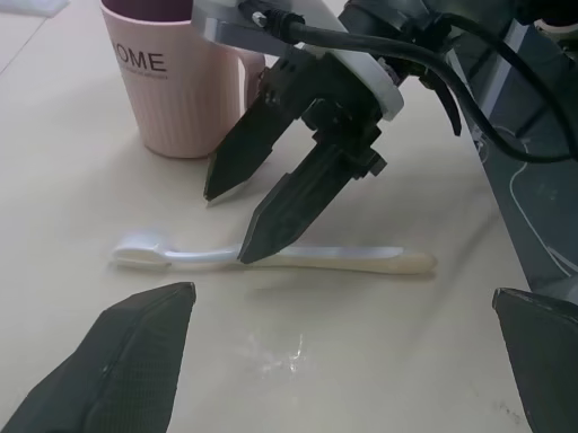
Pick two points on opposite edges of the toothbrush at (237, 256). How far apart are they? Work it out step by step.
Actual size: about 18.6 cm
Edges: (112, 249), (434, 267)
Size in pixels = sqrt((434 - 112)^2 + (267 - 249)^2) = 323 px
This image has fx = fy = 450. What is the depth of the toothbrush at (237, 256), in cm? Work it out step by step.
Distance = focal length * actual size / size in pixels = 450 * 18.6 / 323 = 25.9 cm
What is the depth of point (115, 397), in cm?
6.3
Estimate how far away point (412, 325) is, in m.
0.24
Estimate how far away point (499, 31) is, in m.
0.25
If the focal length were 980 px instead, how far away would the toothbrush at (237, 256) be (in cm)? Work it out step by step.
Distance = focal length * actual size / size in pixels = 980 * 18.6 / 323 = 56.4 cm
